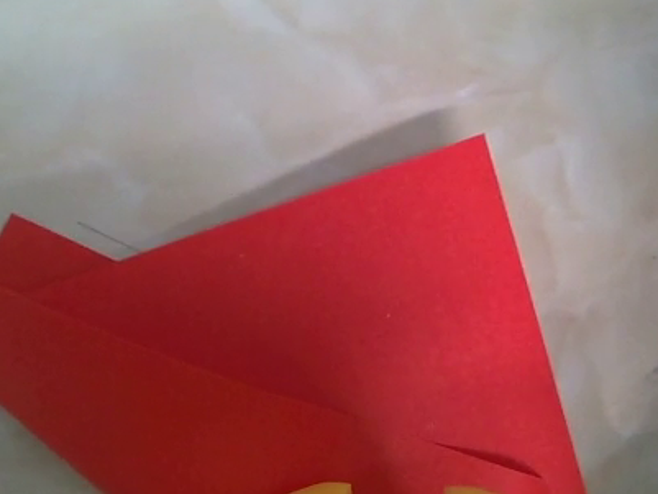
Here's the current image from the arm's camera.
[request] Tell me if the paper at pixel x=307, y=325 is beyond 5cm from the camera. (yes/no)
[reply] Yes.
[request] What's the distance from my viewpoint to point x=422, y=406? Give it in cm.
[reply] Depth: 9.9cm.
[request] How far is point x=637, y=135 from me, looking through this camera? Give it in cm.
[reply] Approximately 13.1cm.
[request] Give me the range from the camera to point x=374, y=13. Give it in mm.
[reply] 105mm.
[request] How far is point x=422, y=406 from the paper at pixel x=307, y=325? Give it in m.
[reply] Looks like 0.023m.
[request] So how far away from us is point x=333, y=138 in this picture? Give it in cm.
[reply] About 10.0cm.
